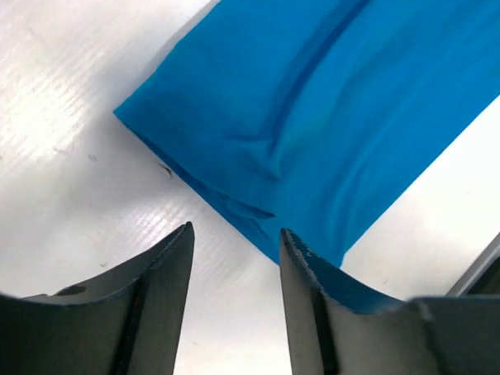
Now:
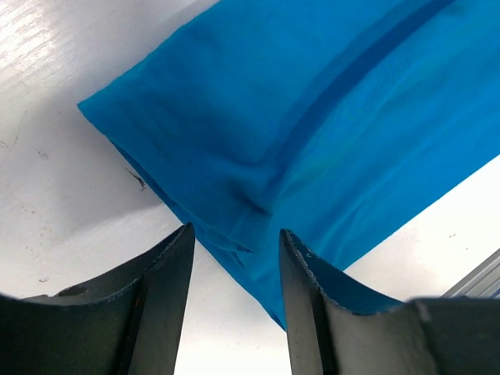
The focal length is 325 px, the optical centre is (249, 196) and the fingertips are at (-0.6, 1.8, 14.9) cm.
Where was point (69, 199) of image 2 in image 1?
[115, 192]
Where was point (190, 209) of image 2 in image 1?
[210, 183]
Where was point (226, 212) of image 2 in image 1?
[239, 182]
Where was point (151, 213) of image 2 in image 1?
[180, 195]
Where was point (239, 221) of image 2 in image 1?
[252, 188]
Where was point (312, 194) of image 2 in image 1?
[314, 159]
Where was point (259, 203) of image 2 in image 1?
[266, 170]
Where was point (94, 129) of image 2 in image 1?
[127, 129]
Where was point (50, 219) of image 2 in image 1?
[103, 210]
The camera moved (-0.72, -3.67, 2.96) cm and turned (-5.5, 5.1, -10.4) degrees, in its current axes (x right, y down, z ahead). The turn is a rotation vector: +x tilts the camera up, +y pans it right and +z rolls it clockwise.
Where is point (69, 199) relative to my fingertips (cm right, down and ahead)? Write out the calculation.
Match in image 1: (115, 192)
Lens distortion: small
Corrected for the turn = (115, 192) rotated by (5.5, -5.1, 10.4) degrees = (84, 132)
Parallax in y = 132 − 199 = -67 px
Pixels from centre = 132 − 196 = -64 px
Depth = (focal length × move down − pixels from centre × move ahead) ÷ parallax = (325 × (-3.67) − (-64) × 2.96) ÷ (-67) = (-1192.75 − (-189.44)) ÷ (-67) = -1003.31 ÷ (-67) = 15.0 cm
Right of the camera ≈ -8.5 cm
Down from the camera ≈ 0.2 cm
Offset = (right, down, depth) − fingertips = (-8.5, 0.2, 15.0) − (-0.6, 1.8, 14.9) = (-7.9, -1.6, 0.1) cm
Between the fingers? no
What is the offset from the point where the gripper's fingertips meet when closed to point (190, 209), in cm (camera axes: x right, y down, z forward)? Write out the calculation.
Match in image 1: (210, 183)
Lens distortion: small
Corrected for the turn = (210, 183) rotated by (5.5, -5.1, 10.4) degrees = (186, 142)
Parallax in y = 142 − 209 = -67 px
Pixels from centre = 142 − 196 = -54 px
Depth = (focal length × move down − pixels from centre × move ahead) ÷ parallax = (325 × (-3.67) − (-54) × 2.96) ÷ (-67) = (-1192.75 − (-159.84)) ÷ (-67) = -1032.91 ÷ (-67) = 15.4 cm
Right of the camera = (x − centre x) × depth ÷ focal length = (190 − 249) × 15.4 ÷ 325 = -2.8 cm
Down from the camera = (y − centre y) × depth ÷ focal length = (209 − 196) × 15.4 ÷ 325 = 0.6 cm
Offset = (right, down, depth) − fingertips = (-2.8, 0.6, 15.4) − (-0.6, 1.8, 14.9) = (-2.2, -1.2, 0.5) cm
Between the fingers? maybe
